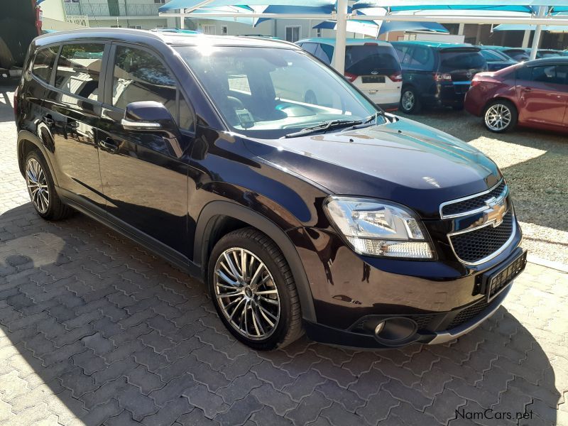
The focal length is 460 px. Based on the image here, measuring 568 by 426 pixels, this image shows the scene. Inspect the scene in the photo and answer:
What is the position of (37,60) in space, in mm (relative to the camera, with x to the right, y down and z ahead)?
(-2447, -1515, 4543)

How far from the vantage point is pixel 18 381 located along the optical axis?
2621 millimetres

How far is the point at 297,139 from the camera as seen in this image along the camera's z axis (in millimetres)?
2770

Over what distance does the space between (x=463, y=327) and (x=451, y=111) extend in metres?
10.4

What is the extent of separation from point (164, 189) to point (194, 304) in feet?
2.98

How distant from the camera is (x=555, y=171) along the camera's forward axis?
690 centimetres

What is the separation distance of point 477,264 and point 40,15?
15.6 meters

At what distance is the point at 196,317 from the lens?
325cm

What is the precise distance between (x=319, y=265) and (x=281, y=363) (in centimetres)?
82

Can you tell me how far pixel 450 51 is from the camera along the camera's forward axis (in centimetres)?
1070

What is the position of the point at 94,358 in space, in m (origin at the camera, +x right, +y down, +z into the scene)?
(-1.17, 0.90, 2.81)

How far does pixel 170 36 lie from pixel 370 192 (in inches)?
76.4

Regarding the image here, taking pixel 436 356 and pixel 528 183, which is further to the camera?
pixel 528 183

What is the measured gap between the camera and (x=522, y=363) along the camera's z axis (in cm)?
285

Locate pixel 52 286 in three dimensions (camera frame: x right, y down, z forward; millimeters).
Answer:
(-1827, 581, 3611)

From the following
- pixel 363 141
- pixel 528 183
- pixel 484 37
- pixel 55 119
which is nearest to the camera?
pixel 363 141

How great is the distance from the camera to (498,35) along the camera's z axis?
35438 mm

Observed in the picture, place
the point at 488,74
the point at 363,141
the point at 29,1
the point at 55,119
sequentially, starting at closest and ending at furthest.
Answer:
1. the point at 363,141
2. the point at 55,119
3. the point at 488,74
4. the point at 29,1

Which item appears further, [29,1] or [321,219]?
[29,1]

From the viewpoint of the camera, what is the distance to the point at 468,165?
2.69 metres

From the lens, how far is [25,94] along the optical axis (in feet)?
15.1

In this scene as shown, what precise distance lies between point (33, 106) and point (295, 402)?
383cm

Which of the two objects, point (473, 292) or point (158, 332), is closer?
point (473, 292)
